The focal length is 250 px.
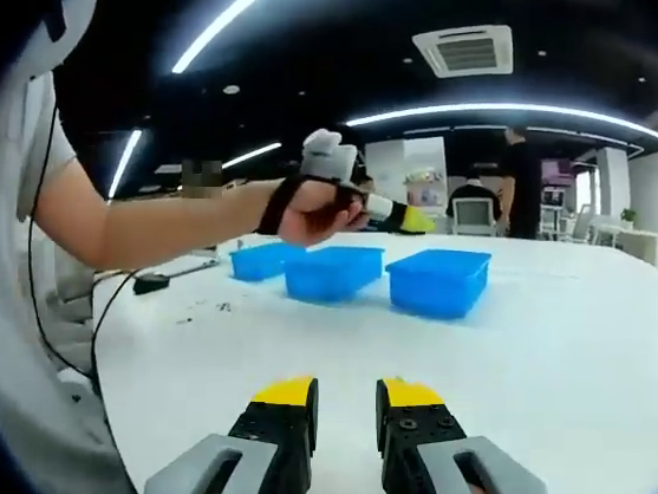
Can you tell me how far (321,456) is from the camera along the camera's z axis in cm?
10.6

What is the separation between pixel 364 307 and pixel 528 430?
259mm

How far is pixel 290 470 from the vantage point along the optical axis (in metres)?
0.043

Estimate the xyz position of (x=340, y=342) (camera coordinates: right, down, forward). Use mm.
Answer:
(11, 98, 244)

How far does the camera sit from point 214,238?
26.3 cm

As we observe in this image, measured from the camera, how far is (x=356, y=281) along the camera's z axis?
15.47 inches

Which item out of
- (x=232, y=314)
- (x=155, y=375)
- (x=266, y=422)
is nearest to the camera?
(x=266, y=422)

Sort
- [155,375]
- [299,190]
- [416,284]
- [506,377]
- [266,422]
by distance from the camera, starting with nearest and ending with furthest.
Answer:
[266,422] < [506,377] < [155,375] < [299,190] < [416,284]

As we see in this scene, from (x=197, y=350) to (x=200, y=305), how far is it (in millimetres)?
156

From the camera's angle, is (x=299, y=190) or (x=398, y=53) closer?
(x=299, y=190)

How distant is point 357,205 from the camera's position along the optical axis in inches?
10.75

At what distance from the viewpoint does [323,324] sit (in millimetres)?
288

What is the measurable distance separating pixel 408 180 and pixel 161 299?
4.108 metres

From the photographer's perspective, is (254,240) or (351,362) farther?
(254,240)

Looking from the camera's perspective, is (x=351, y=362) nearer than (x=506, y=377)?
No

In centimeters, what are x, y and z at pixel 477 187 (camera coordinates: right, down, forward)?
(155.9, -65.9, 225.5)

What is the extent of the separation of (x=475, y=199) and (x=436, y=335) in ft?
8.241

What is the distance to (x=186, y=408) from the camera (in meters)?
0.141

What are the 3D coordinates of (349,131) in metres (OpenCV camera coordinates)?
(0.347, -2.168, 4.326)

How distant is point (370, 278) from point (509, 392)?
0.317m

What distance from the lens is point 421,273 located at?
0.288 metres

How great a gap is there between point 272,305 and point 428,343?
232 mm

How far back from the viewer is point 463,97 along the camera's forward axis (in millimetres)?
2713
